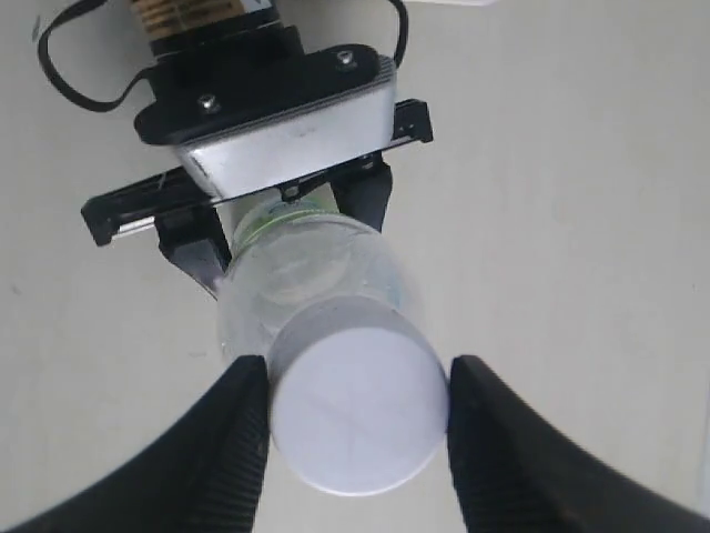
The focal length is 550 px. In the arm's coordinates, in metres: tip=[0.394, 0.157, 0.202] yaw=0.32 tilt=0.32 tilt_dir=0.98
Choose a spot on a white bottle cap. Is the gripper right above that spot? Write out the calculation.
White bottle cap: pixel (355, 401)
Spot straight below the gripper: (256, 239)
Offset right in the image: about -0.007 m, after correcting for the viewing angle (in raw pixels, the point is right of the landing spot)
Offset up in the image: about 0.009 m, after correcting for the viewing angle (in raw pixels, the point is below the landing spot)
Image right, in the arm's axes = (cos(yaw), sin(yaw)) = (cos(0.32), sin(0.32)) = (0.949, 0.315)
Image up, in the arm's axes = (-sin(yaw), cos(yaw)) = (-0.315, 0.949)
Move = offset right * image right + offset up * image up = -0.007 * (0.949, 0.315) + 0.009 * (-0.315, 0.949) = (-0.009, 0.006) m
Target = tip + move = (0.394, 0.157) + (-0.009, 0.006) = (0.385, 0.163) m
Distance to move = sqrt((-0.009)^2 + 0.006^2) = 0.011 m
Lined up (within 0.02 m)? 0.011 < 0.02, so yes
